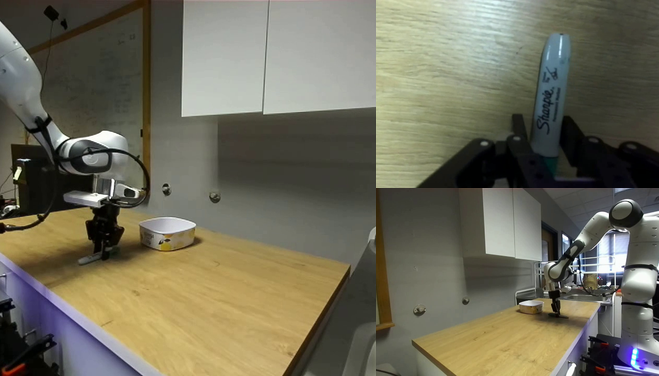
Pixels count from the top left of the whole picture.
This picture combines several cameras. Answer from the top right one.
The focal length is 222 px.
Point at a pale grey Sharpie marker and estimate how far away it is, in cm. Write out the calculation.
Position in the image: (551, 91)
Endpoints: (534, 102), (564, 105)
Span in the image = √((564 − 534)² + (105 − 102)²) = 30 px
Physical span ≈ 2.1 cm
Distance = focal length × physical span ÷ span in the image = 222 × 2.1 ÷ 30 = 15.5 cm
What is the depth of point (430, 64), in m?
0.169
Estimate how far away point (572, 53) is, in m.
0.169
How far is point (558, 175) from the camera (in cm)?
18.8
